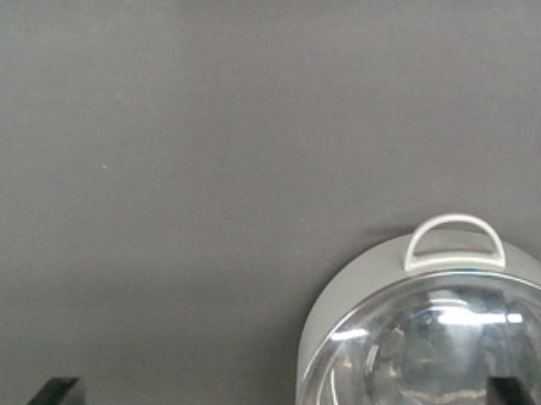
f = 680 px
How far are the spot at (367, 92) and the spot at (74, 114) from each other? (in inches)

10.2in

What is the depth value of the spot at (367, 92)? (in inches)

22.8in

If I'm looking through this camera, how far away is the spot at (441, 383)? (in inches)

23.5in

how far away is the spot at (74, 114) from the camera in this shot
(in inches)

23.9in

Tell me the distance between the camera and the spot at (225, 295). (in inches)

24.5in

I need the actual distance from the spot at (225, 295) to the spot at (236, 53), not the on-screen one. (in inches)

8.5in

